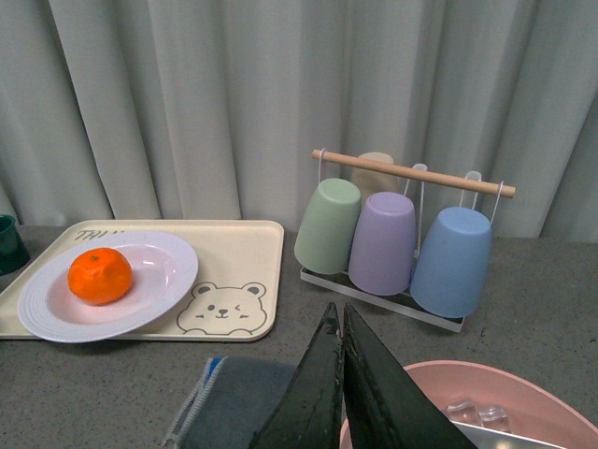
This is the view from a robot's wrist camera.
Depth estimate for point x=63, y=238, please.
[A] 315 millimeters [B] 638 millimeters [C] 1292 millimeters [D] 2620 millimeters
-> B
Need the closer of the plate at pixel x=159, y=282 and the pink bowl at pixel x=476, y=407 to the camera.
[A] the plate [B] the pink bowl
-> B
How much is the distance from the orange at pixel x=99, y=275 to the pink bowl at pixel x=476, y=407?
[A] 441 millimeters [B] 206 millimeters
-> A
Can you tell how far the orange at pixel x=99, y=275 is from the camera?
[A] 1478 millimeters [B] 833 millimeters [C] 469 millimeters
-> C
